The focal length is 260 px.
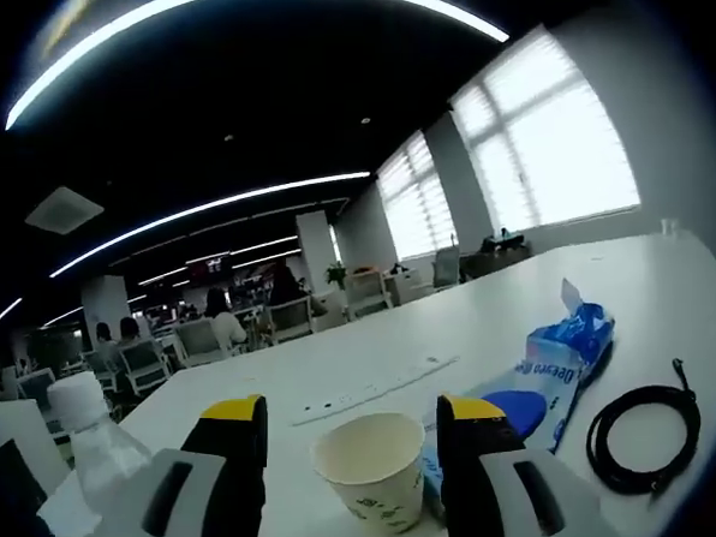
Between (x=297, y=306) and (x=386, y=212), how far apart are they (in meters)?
3.179

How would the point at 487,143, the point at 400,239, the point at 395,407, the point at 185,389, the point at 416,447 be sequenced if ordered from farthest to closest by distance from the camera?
the point at 400,239 → the point at 487,143 → the point at 185,389 → the point at 395,407 → the point at 416,447

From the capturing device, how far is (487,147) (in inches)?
90.99

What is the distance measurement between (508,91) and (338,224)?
4635 millimetres

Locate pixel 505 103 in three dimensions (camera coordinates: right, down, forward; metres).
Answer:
(1.481, -1.694, 1.852)

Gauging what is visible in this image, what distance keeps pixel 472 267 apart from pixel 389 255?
2.845 m

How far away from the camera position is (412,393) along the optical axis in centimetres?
32.6

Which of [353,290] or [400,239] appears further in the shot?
[400,239]

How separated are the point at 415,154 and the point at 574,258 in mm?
3241

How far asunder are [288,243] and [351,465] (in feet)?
18.305

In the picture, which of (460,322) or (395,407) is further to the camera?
(460,322)

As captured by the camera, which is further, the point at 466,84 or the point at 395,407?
the point at 466,84

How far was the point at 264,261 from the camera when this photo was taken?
16.945 feet

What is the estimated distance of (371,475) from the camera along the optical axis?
0.104 m

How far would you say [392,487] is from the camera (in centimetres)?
10.1

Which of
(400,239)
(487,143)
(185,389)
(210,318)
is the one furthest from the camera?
(400,239)

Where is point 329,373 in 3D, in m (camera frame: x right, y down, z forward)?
(-0.059, 0.214, 0.491)

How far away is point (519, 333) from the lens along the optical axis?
15.60 inches

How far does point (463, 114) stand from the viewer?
2.448 metres

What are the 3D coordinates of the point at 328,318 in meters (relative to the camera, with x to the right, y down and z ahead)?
(-0.365, 0.622, 3.085)

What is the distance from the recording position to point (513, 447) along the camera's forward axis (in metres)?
0.053

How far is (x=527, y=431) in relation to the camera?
155mm

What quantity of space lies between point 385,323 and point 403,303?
250.8 cm
